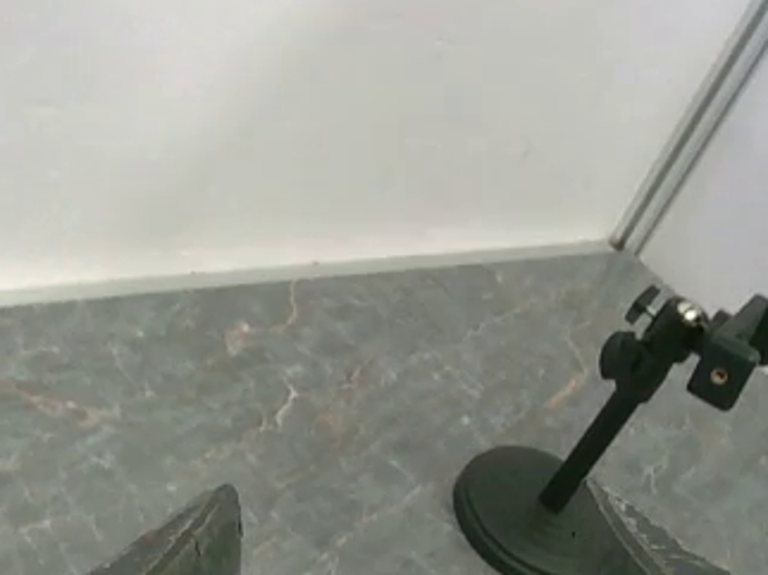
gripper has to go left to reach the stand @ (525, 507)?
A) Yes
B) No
B

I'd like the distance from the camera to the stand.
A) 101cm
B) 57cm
B

